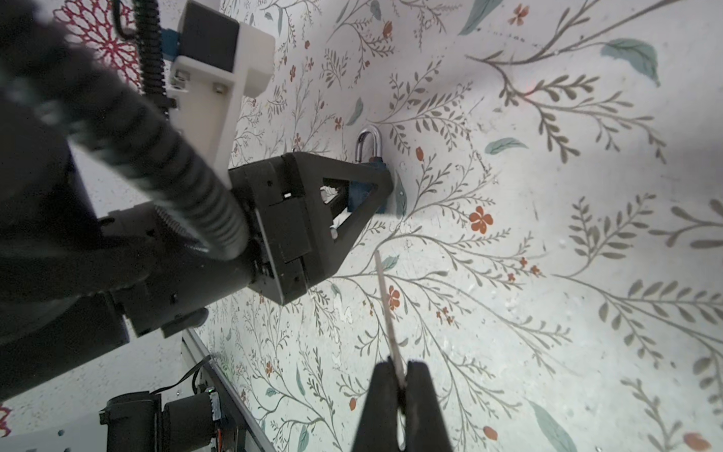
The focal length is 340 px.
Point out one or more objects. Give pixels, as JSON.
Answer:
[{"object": "thin silver metal key", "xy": [387, 308]}]

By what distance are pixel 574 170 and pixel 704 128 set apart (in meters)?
0.04

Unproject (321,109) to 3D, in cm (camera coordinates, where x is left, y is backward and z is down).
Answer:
(3.7, -33.1, -10.8)

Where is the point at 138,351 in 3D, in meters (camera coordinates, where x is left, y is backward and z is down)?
(0.432, -0.763, 0.225)

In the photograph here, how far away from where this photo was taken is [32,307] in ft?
0.39

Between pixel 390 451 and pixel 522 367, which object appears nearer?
pixel 390 451

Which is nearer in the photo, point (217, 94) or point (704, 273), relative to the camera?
point (704, 273)

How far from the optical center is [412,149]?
8.88 inches

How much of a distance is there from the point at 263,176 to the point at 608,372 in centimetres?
16.6

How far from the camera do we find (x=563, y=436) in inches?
5.79

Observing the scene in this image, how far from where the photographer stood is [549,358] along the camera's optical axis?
15.1cm

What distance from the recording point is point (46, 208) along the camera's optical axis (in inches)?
3.85

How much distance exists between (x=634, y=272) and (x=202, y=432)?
538 mm

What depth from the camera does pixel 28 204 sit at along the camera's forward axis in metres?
0.09

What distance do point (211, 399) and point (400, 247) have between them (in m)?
0.43

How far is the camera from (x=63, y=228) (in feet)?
0.35

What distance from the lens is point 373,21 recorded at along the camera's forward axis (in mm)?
265

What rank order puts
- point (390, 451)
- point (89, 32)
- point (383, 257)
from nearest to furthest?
point (390, 451), point (383, 257), point (89, 32)
